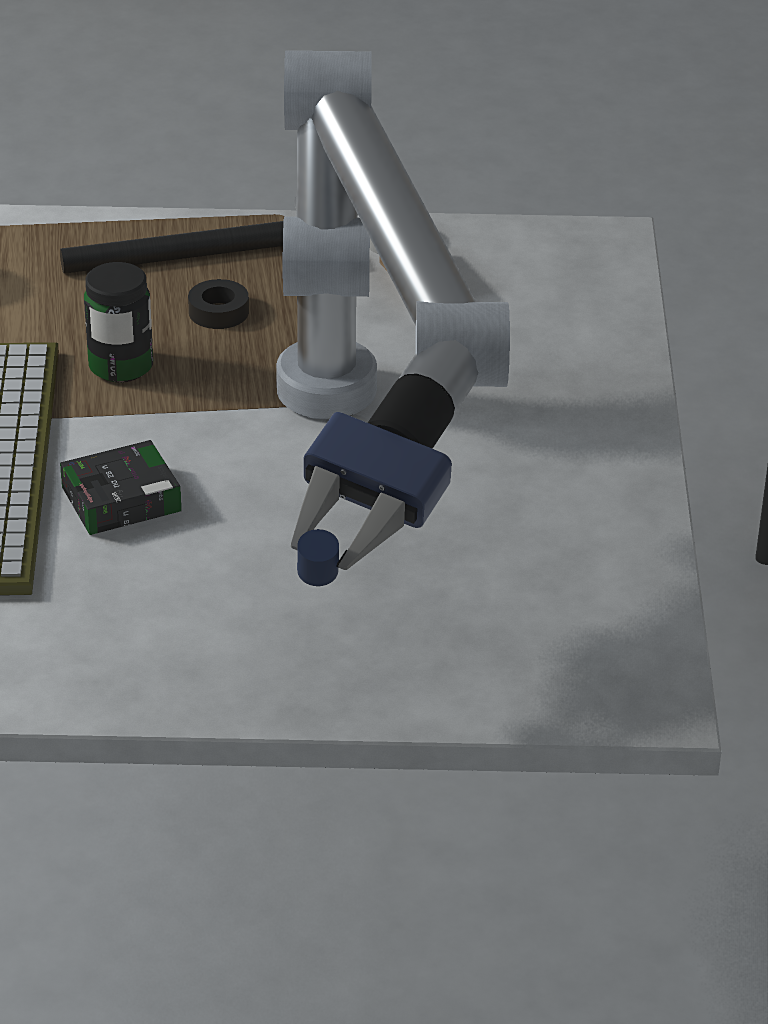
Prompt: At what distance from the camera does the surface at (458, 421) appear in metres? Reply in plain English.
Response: As far as I can tell, the surface at (458, 421) is 2.36 metres from the camera.

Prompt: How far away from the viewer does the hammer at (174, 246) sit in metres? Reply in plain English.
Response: The camera is separated from the hammer at (174, 246) by 2.55 metres.

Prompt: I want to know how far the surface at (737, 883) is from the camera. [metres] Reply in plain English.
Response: From where the picture was taken, the surface at (737, 883) is about 3.09 metres away.

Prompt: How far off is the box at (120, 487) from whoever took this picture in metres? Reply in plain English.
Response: The box at (120, 487) lies at roughly 2.23 metres from the camera.

